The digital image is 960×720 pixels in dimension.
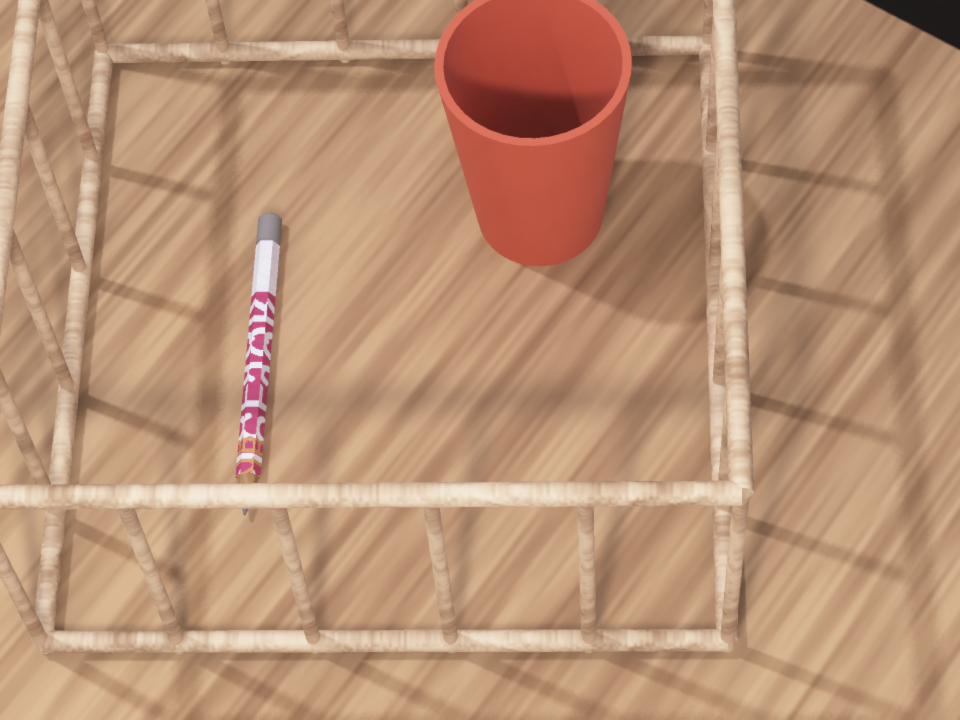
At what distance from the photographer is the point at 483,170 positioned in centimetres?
88.4

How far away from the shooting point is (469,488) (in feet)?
2.511

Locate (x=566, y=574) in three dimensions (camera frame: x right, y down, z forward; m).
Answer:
(0.030, 0.073, 0.884)

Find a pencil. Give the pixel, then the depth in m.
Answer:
[258, 350], 0.922 m

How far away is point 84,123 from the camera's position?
944mm

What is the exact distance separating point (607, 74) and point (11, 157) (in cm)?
20.8

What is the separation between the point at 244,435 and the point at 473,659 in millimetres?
115

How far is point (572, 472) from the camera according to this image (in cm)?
90.2

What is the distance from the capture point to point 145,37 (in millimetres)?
1001

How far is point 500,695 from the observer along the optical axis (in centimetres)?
86.4

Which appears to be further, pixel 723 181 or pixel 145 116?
pixel 145 116

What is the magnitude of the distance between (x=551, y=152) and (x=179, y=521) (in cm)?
18.4

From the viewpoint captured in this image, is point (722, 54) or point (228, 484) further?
point (722, 54)

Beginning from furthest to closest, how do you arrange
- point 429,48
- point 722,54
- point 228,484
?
point 429,48
point 722,54
point 228,484

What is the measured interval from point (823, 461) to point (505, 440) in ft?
0.365

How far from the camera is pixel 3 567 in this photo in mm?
816

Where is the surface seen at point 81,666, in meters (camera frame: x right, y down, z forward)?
(-0.135, 0.104, 0.876)

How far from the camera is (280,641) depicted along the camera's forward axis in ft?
2.847
